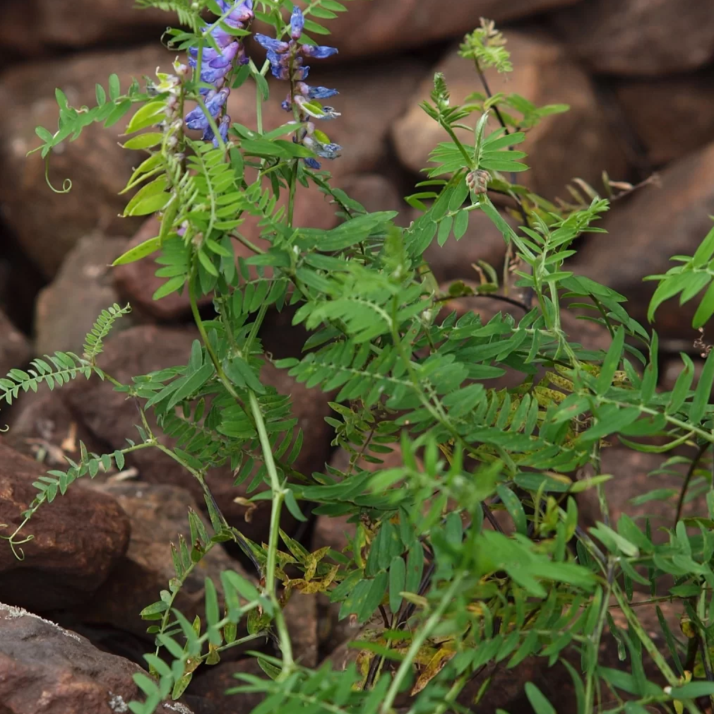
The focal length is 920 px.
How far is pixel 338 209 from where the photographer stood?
2.64 m

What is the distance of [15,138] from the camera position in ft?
11.5

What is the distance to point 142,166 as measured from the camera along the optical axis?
1235mm

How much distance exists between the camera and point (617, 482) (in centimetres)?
233

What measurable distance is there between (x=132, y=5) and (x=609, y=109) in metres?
1.88

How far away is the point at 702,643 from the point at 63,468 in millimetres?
1604

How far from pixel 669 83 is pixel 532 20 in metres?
0.59

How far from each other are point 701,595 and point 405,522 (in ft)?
1.49

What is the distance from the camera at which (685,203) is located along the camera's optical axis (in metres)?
3.14

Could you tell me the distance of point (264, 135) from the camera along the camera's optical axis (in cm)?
133

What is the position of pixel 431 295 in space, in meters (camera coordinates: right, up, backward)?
(0.11, 0.09, -1.41)

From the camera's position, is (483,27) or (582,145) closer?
(483,27)

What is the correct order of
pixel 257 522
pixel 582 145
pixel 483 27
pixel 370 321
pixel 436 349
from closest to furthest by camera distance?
1. pixel 370 321
2. pixel 436 349
3. pixel 483 27
4. pixel 257 522
5. pixel 582 145

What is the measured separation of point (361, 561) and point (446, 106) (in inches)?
27.3

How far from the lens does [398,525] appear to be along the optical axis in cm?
134

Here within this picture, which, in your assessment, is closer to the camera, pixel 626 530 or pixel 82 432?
pixel 626 530

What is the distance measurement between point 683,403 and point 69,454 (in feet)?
5.77

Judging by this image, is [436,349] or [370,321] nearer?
[370,321]

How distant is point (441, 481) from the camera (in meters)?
1.01

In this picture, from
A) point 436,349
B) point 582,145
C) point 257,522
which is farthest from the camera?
point 582,145

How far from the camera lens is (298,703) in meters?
1.02

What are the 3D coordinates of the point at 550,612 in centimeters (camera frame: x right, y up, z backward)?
(25, -33, -119)

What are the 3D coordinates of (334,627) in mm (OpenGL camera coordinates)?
(-52, -622, -2106)
